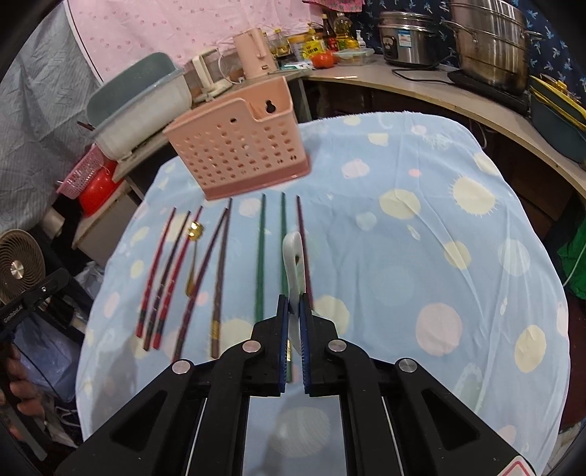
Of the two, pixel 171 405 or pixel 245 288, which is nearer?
pixel 171 405

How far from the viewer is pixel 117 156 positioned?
22.83 inches

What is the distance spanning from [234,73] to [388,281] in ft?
3.721

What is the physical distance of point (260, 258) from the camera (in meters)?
0.259

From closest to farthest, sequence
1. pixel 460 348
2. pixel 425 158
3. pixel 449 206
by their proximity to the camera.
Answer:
pixel 460 348
pixel 449 206
pixel 425 158

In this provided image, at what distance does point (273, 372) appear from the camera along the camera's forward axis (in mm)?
64

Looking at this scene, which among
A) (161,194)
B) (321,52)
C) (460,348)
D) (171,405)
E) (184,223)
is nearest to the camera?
(171,405)

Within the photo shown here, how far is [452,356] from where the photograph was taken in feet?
0.461

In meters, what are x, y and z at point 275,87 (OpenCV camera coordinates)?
(-0.028, -0.227, 0.265)

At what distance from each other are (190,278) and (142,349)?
12.0cm

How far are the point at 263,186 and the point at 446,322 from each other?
0.299 m

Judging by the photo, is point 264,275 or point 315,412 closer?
point 315,412

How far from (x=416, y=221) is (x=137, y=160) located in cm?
73.6

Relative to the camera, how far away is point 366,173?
11.70 inches

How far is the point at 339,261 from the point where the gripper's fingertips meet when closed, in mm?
112

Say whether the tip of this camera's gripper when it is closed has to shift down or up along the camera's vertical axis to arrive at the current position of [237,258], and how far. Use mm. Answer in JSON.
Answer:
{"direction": "up", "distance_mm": 22}

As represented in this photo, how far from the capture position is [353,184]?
0.290 meters

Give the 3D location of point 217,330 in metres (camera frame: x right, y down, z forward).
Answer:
(-0.080, 0.086, 0.215)

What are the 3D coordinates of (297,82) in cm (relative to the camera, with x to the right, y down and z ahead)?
(1.2, -64.1, 72.3)

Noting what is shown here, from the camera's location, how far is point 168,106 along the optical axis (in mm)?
580

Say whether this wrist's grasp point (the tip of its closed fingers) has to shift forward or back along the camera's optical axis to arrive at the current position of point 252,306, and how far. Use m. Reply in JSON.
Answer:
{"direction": "forward", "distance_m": 0.097}

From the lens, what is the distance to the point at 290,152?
0.992ft

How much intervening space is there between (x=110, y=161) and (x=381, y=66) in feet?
3.805

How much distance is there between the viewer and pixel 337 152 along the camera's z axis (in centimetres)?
34.3

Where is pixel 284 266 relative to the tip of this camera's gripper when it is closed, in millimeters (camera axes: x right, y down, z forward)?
(-13, -16, 115)

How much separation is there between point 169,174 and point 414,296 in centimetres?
54.4

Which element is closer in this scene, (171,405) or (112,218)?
(171,405)
